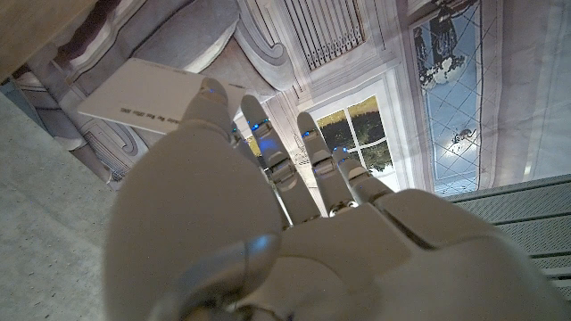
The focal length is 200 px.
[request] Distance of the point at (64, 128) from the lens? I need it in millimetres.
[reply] 686 mm
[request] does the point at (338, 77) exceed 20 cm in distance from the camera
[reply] Yes
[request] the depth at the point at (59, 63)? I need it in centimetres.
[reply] 57.0 cm
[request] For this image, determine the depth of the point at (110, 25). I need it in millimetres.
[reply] 500 mm
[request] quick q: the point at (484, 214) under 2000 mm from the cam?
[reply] Yes
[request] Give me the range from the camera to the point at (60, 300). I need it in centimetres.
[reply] 64.2 cm
